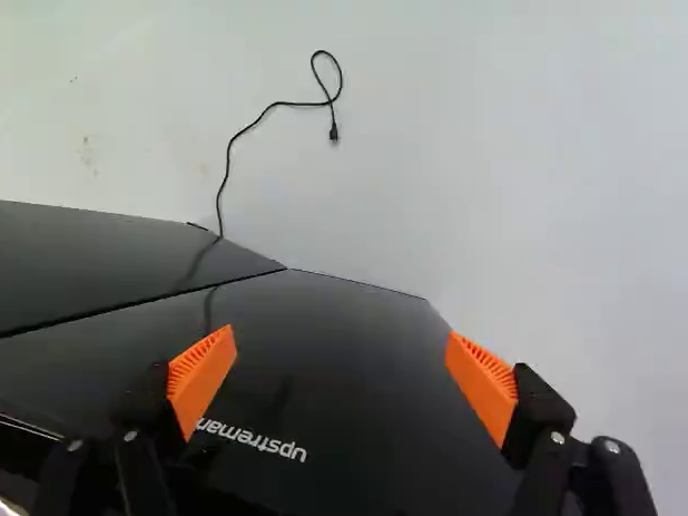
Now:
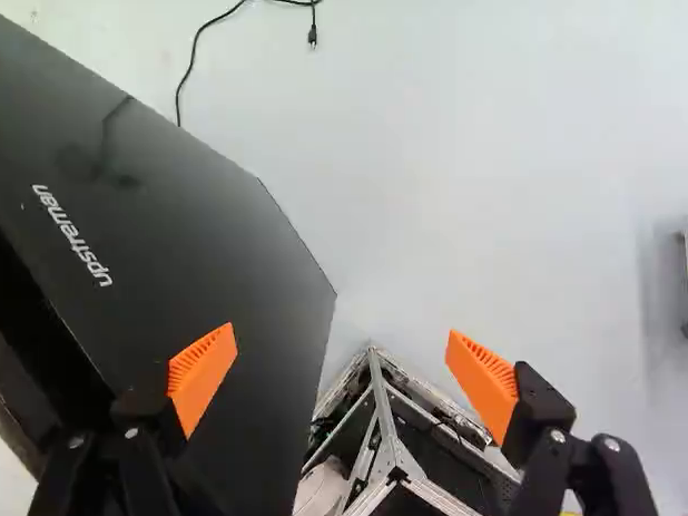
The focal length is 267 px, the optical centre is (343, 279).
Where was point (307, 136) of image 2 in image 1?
[337, 224]
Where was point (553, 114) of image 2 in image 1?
[594, 169]
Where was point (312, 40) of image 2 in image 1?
[334, 137]
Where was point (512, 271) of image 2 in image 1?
[566, 337]
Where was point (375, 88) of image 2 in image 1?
[399, 171]
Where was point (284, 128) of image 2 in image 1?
[315, 219]
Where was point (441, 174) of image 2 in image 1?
[476, 245]
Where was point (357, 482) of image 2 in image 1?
out of view
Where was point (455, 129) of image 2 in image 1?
[486, 199]
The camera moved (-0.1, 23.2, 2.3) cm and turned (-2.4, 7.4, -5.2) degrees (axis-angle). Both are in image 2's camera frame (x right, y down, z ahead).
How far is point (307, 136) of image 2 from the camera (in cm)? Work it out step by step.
Same point in image 1: (337, 224)
Lens distortion: small
With the camera's turn undone = (337, 224) rotated by (2.4, -7.4, 5.2) degrees = (308, 210)
Shift in y = 210 - 136 = 74 px
Pixels from centre = 210 - 279 = -69 px
Depth = (focal length * move down - pixels from centre * move ahead) / shift = (267 * 23.2 - (-69) * 2.3) / 74 = (6194.4 - (-158.7)) / 74 = 6353.1 / 74 = 85.9 cm
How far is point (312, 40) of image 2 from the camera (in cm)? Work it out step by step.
Same point in image 1: (334, 137)
Lens distortion: small
With the camera's turn undone = (334, 137) rotated by (2.4, -7.4, 5.2) degrees = (313, 119)
Shift in y = 119 - 40 = 79 px
Pixels from centre = 119 - 279 = -160 px
Depth = (focal length * move down - pixels from centre * move ahead) / shift = (267 * 23.2 - (-160) * 2.3) / 79 = (6194.4 - (-368)) / 79 = 6562.4 / 79 = 83.1 cm
